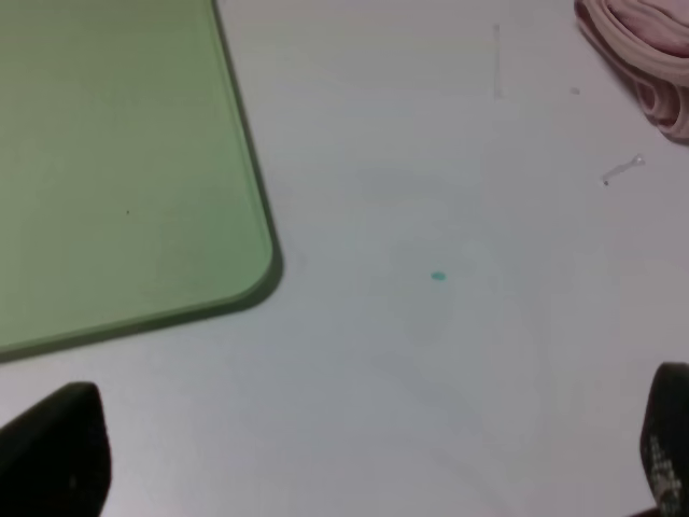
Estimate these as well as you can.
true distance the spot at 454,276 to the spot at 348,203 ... 8.6 centimeters.
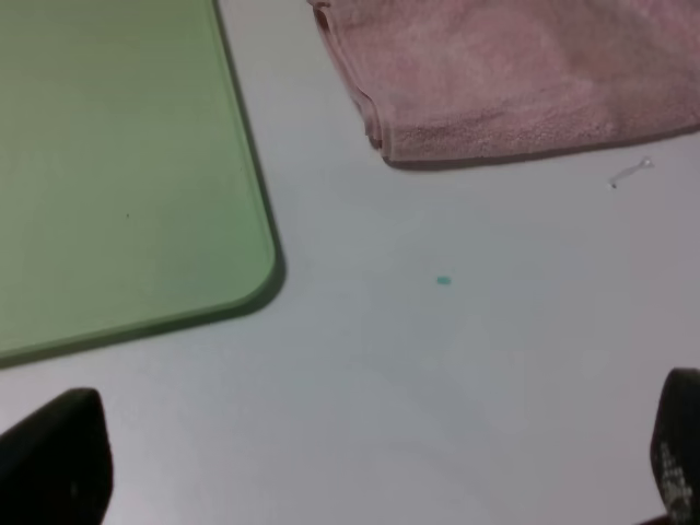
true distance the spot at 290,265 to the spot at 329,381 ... 8.0 centimeters.
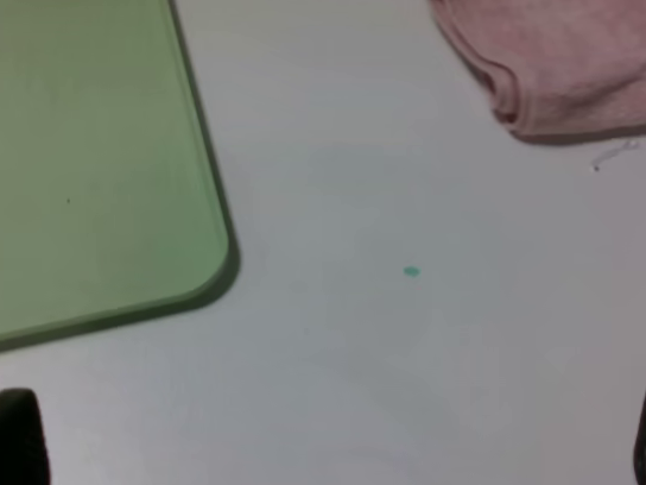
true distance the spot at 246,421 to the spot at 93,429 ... 7.4 centimeters.
